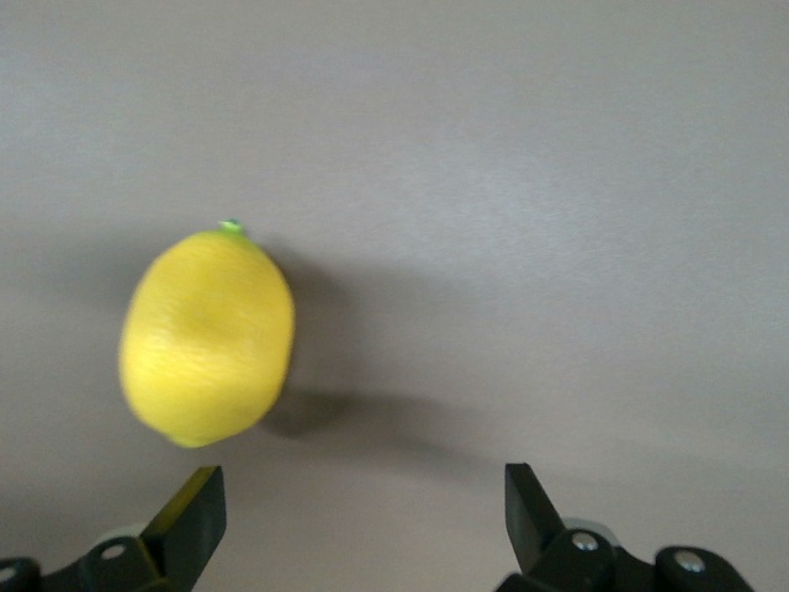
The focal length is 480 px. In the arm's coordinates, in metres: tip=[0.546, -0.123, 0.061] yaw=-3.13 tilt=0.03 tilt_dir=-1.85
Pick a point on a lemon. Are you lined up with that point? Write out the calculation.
Lemon: pixel (206, 339)
Spot straight below the gripper: (371, 418)
Gap right in the image ~ -0.055 m
Gap up in the image ~ 0.045 m
Image right, in the arm's axes = (cos(yaw), sin(yaw)) = (cos(-3.13), sin(-3.13)) = (-1.000, -0.012)
Image up, in the arm's axes = (-sin(yaw), cos(yaw)) = (0.012, -1.000)
Move = gap right * image right + gap up * image up = -0.055 * (-1.000, -0.012) + 0.045 * (0.012, -1.000) = (0.056, -0.044) m
Target = tip + move = (0.546, -0.123) + (0.056, -0.044) = (0.602, -0.167) m
Length of the move = sqrt(0.056**2 + (-0.044)**2) = 0.071 m
Lined up (within 0.02 m)? 0.071 >= 0.02, so no
